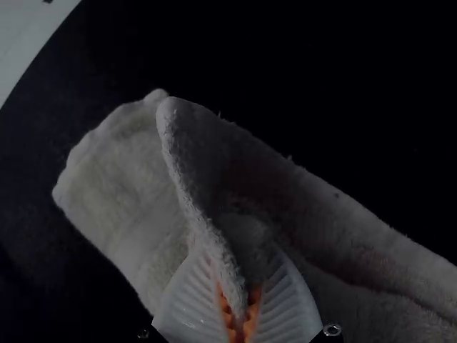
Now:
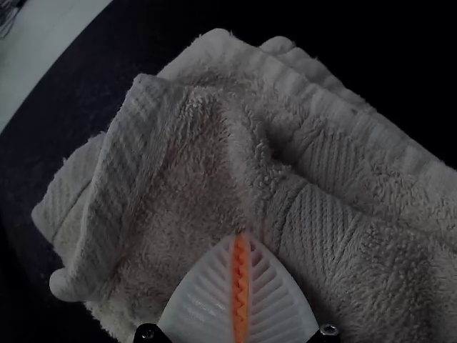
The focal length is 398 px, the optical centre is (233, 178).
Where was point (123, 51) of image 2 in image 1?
[67, 84]
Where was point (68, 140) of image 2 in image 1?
[35, 157]
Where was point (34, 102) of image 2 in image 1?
out of view
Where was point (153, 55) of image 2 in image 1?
[89, 88]
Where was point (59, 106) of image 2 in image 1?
[22, 131]
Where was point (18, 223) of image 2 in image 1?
[4, 225]
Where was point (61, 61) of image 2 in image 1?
[17, 92]
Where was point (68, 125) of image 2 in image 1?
[33, 146]
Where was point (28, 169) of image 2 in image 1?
[5, 183]
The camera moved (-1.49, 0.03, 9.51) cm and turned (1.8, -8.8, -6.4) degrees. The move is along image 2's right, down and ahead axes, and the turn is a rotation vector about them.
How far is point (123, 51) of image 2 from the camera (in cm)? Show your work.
Same point in image 1: (67, 84)
Lens distortion: too large to triangulate
Estimated depth ≈ 27.4 cm
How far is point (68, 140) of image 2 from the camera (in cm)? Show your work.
Same point in image 1: (35, 157)
Lens distortion: too large to triangulate
Estimated depth ≈ 25.8 cm
